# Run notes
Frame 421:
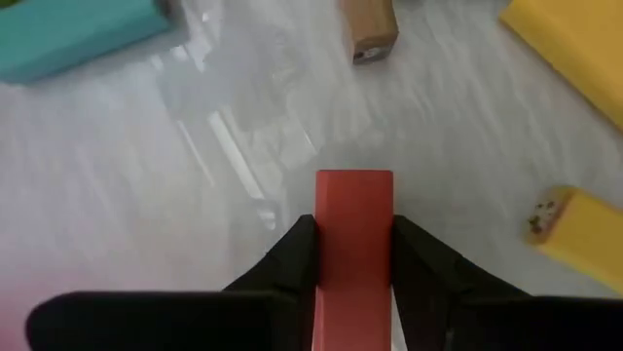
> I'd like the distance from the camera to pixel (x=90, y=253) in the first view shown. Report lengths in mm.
137 mm
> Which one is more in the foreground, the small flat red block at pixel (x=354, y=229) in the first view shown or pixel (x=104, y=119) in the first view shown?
the small flat red block at pixel (x=354, y=229) in the first view shown
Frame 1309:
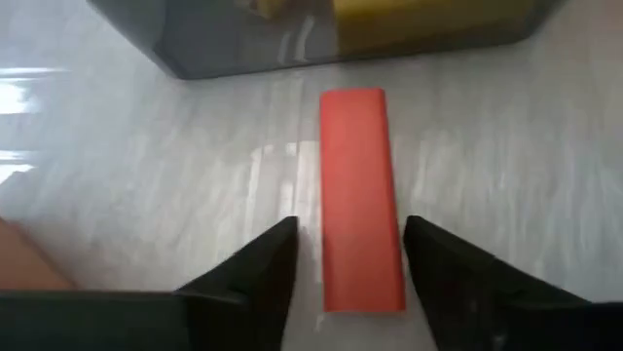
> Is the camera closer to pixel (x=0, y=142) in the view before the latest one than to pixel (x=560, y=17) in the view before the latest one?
no
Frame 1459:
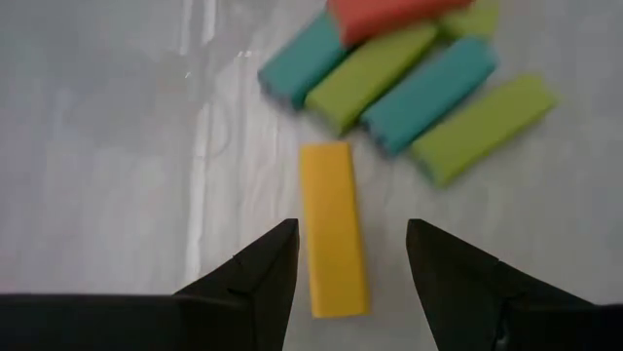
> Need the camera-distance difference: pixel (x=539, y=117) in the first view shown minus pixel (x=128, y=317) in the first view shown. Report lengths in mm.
81 mm
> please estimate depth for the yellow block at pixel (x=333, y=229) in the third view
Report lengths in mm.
132 mm
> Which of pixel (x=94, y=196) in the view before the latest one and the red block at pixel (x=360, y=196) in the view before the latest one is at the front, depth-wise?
the red block at pixel (x=360, y=196) in the view before the latest one
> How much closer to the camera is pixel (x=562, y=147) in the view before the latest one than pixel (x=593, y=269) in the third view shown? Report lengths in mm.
54 mm
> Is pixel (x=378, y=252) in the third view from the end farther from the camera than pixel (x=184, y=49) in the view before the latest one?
no
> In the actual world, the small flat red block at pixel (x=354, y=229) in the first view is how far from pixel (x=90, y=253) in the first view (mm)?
121 mm
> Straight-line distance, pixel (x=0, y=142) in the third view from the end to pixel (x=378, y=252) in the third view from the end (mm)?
172 mm
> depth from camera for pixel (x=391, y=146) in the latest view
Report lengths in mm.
148 mm
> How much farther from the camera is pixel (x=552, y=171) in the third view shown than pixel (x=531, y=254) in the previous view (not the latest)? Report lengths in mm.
73 mm
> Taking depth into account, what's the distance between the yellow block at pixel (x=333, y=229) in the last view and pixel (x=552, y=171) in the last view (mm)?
126 mm
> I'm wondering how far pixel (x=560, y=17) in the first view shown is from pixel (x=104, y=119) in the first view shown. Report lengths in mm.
177 mm
